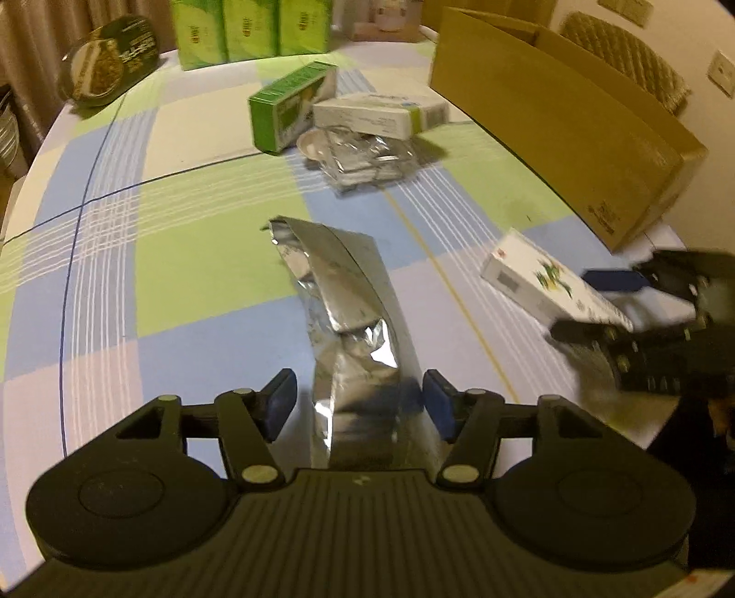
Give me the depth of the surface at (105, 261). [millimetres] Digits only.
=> 221
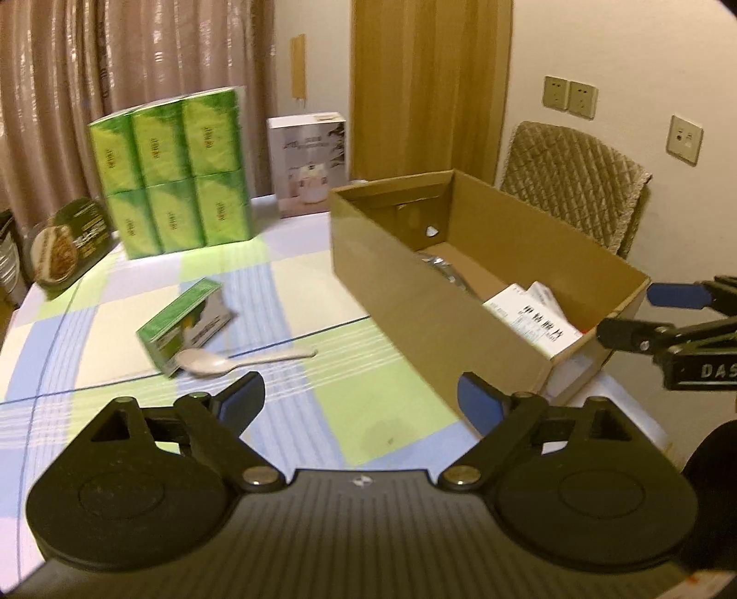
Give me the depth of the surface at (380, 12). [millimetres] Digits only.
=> 573
